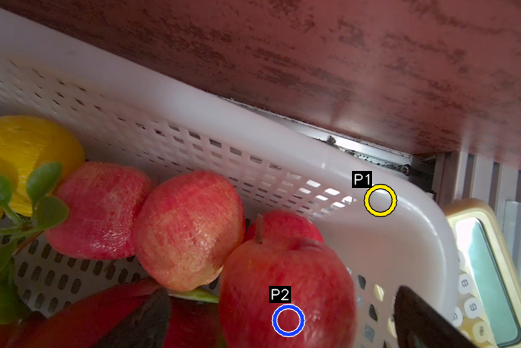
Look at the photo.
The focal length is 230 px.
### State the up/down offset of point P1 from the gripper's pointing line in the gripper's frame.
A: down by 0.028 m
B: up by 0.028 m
B

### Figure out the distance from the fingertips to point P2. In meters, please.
0.014 m

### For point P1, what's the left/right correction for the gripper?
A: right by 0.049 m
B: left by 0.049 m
A

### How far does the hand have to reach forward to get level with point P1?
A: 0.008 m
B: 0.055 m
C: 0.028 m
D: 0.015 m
C

